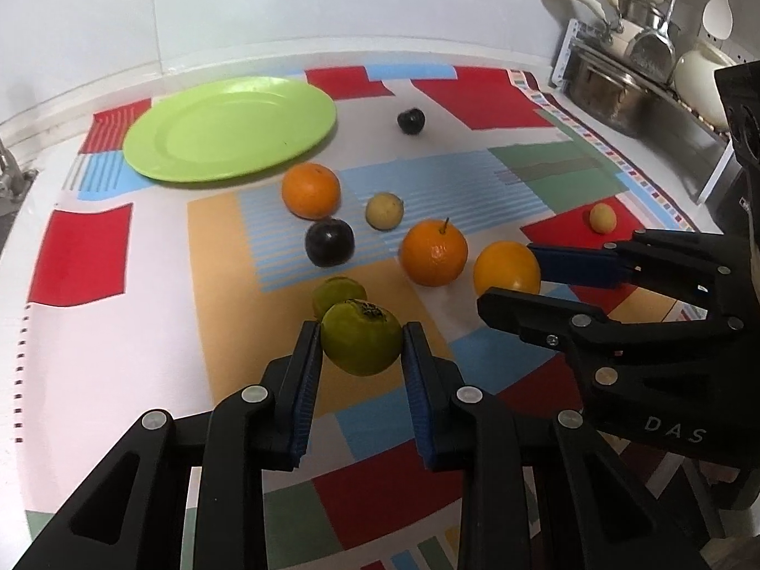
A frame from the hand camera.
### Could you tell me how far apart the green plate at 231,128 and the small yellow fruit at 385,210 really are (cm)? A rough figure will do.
20 cm

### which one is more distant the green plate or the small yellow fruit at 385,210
the green plate

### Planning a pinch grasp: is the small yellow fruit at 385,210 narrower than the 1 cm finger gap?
no

